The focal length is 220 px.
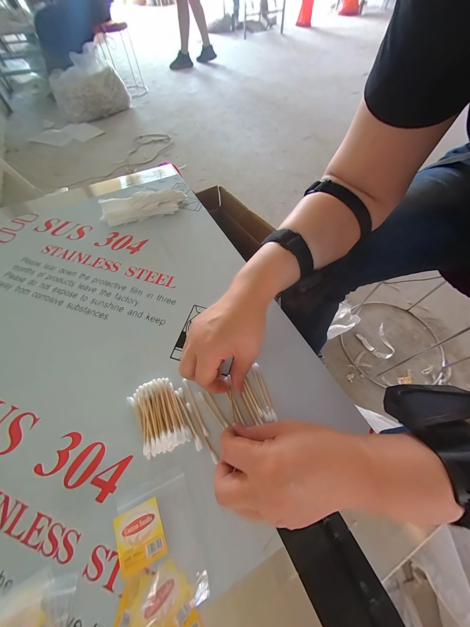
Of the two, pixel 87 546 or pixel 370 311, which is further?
pixel 370 311

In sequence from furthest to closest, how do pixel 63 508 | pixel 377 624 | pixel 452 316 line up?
1. pixel 452 316
2. pixel 63 508
3. pixel 377 624

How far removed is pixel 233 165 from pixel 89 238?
1316 mm

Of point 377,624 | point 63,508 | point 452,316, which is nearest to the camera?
point 377,624

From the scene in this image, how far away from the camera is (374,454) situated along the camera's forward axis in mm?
176

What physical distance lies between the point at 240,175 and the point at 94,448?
5.029 ft

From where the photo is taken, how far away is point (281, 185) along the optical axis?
1.24 meters

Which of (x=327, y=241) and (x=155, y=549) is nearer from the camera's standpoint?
(x=155, y=549)

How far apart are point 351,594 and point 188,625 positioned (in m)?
0.14

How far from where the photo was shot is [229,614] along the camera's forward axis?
0.18 m

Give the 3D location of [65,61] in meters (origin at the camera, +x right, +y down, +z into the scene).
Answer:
(-1.208, -1.796, 1.540)

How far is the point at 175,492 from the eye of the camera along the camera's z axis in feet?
0.71

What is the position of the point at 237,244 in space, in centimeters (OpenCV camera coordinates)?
(0.9, -22.4, 70.4)

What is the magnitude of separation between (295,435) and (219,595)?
149 millimetres

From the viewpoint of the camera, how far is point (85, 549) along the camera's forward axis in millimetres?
201

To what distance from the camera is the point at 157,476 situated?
0.23 m

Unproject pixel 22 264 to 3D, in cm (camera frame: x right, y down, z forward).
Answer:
(-37.8, -8.6, 38.3)

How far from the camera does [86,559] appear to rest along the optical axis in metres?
0.20

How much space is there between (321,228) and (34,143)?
7.078 ft

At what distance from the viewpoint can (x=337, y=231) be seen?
26.8 centimetres

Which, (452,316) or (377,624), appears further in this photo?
(452,316)

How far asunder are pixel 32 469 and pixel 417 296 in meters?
1.18

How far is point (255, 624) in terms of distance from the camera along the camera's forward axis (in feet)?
0.57
